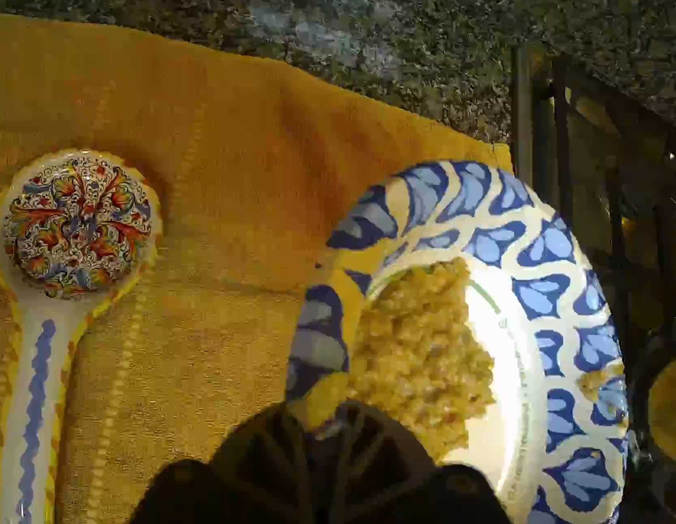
Please compute the straight-line distance between the point at (129,331) and the point at (480,435). Measure in inches. Reply in plain English. The distance is about 8.4 inches.
Which is at a greater distance from the camera, the point at (245,102) or the point at (388,489)? Reply in plain English. The point at (245,102).
Tell me the distance from the viewpoint to the point at (498,414). Measure in inches. Reply in plain English. I'd estimate 7.5 inches.
Depth check: which is nearer the camera, the point at (480,435) or the point at (398,485)? Reply in plain English. the point at (398,485)
Range to the point at (656,290) (inches)? Reply in plain English. Somewhere near 14.5 inches.
Less than 5.5 inches between the lens and the point at (129,331)? True or false? false
Calculate the distance from the point at (656,290) to the point at (388,489). Measure in inches. Reply in plain English. Estimated: 16.8 inches.
